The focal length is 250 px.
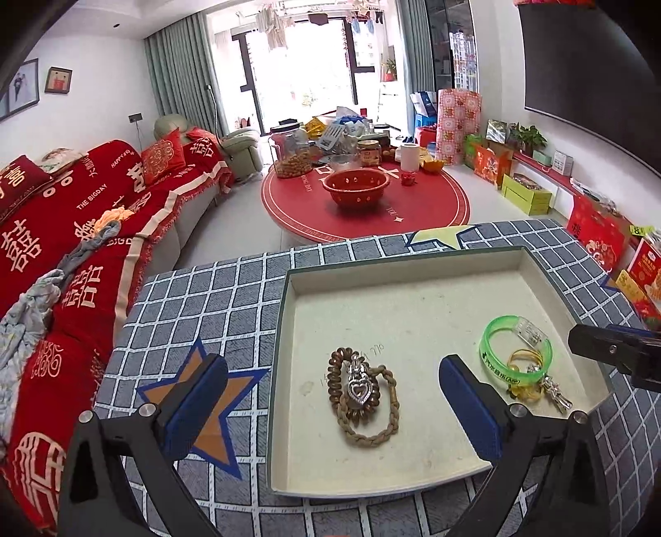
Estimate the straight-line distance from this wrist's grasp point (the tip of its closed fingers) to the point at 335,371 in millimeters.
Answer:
63

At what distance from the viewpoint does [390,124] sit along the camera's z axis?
3504 millimetres

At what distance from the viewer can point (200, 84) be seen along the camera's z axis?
200.6 cm

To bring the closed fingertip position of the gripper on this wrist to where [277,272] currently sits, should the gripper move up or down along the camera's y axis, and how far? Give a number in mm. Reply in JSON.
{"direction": "up", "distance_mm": 49}

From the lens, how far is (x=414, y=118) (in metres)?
2.577

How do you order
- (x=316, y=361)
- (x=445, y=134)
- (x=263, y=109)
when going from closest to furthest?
(x=316, y=361) < (x=445, y=134) < (x=263, y=109)

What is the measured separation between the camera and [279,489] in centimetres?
12.6

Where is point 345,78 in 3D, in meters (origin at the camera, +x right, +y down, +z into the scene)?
(0.208, -3.525, 3.351)

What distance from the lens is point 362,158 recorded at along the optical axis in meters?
0.922

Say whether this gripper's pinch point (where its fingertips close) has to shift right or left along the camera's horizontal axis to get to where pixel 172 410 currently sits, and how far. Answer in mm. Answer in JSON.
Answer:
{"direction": "left", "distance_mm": 53}

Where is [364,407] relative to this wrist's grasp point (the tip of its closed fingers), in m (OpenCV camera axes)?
(0.023, 0.055, 0.038)

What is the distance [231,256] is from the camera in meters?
1.378

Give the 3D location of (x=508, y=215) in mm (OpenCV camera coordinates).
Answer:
(1188, -458, 1389)

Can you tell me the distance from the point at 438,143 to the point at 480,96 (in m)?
0.685

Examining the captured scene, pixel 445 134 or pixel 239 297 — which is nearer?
pixel 239 297

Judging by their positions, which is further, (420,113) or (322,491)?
(420,113)

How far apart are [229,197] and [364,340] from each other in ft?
7.356

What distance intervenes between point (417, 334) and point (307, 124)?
1469 mm

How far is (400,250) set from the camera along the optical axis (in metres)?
0.328

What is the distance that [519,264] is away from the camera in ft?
0.863

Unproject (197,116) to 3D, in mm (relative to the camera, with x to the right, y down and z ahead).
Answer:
(-1632, -2004, 2261)

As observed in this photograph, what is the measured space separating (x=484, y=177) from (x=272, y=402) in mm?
2367

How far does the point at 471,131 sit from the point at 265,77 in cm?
345.8

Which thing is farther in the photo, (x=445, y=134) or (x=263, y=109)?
(x=263, y=109)

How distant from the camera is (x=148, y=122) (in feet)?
6.149

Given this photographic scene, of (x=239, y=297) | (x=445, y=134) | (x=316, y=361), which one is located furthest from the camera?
(x=445, y=134)

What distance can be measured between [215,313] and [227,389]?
0.348ft
